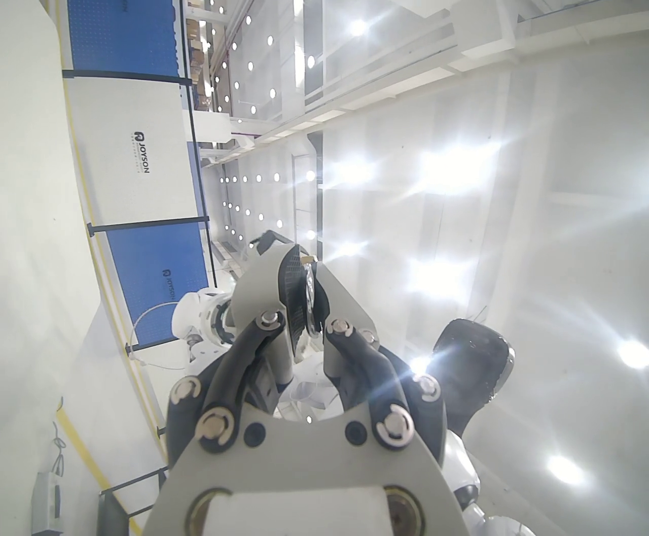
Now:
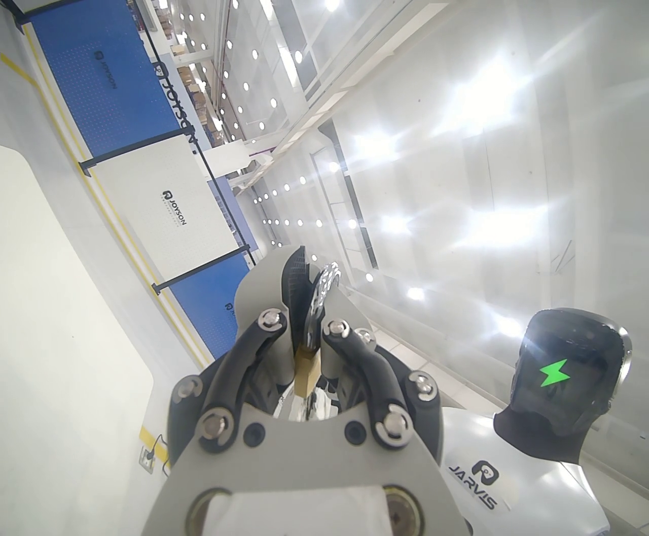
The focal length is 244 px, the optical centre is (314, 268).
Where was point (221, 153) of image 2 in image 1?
[203, 119]
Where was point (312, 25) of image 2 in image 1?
[333, 39]
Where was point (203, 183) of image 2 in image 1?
[182, 141]
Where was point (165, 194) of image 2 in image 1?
[137, 134]
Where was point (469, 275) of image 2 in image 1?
[398, 311]
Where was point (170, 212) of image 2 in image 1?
[135, 155]
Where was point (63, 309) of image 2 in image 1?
[51, 193]
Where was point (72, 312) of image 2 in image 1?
[56, 200]
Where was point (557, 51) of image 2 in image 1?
[523, 148]
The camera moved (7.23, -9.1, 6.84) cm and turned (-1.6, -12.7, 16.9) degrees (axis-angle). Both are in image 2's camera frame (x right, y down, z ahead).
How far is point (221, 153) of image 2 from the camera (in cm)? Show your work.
Same point in image 1: (203, 119)
Lens distortion: small
With the camera's turn undone = (203, 119) rotated by (1.6, 12.7, -16.9) degrees = (226, 152)
Shift in x = 226 - 221 = 5 px, too small to triangulate
Estimated depth ~ 725.9 cm
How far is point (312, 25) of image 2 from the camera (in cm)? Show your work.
Same point in image 1: (333, 39)
Lens distortion: too large to triangulate
Estimated depth ~ 514.2 cm
